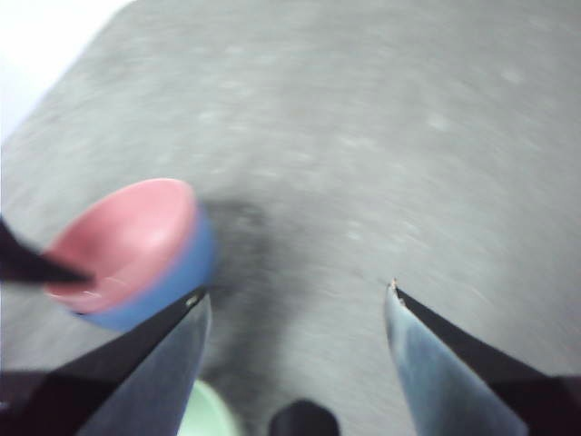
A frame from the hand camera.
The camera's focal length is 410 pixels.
Operator: From the middle of the image, which direction, left or right, should a sideways sweep go so that it reaches the border having never met the red bowl at (122, 236)?
Robot: right
Operator: For the blue bowl at (172, 282) to come early in a sideways sweep across the picture, which side should the sweep start on, left or right?
Robot: left
Operator: The red bowl at (122, 236) never gets reached by a sideways scan starting at the image centre if the scan goes which way, right or left?
Robot: right
